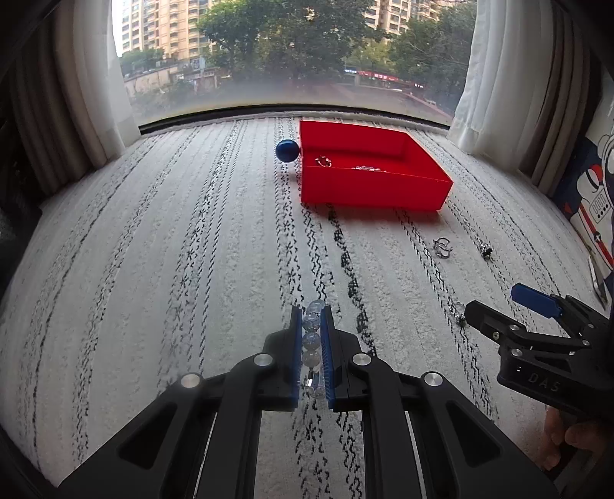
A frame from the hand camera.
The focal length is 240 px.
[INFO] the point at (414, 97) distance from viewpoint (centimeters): 53.3
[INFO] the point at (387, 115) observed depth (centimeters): 55.4
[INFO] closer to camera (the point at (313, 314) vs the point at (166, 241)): point at (313, 314)
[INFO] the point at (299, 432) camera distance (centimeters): 12.8
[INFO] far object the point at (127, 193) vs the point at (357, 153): point at (357, 153)
